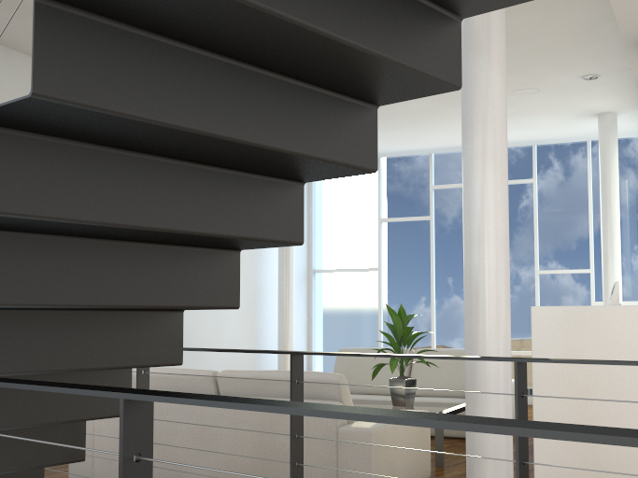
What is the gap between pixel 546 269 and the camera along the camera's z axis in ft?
24.8

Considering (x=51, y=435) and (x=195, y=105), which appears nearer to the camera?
(x=195, y=105)

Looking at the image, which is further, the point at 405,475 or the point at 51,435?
the point at 405,475

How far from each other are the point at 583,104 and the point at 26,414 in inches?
196

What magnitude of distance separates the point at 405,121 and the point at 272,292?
213 centimetres

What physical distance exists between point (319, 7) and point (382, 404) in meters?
3.66

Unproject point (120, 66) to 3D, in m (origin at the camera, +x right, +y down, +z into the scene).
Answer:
(-0.35, -0.31, 1.50)

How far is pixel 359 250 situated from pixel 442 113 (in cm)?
225

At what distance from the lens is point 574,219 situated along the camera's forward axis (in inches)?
295

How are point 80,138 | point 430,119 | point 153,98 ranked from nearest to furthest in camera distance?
point 153,98
point 80,138
point 430,119

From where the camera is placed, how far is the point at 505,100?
2.68 metres

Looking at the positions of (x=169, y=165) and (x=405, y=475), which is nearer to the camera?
(x=169, y=165)

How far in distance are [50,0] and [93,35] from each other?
9 centimetres

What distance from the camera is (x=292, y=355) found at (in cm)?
229

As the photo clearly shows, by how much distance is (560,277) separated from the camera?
7.50 metres

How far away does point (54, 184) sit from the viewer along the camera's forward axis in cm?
166

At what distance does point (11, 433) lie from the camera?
260 centimetres

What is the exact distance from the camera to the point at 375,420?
0.79 metres

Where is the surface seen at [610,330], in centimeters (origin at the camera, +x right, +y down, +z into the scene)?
(111, 35, 308)

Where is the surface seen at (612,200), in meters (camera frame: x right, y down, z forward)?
(2.29, -0.30, 6.35)

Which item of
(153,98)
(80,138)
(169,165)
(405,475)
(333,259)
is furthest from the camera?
(333,259)

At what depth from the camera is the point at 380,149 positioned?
7924 millimetres

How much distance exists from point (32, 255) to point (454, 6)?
1093 mm
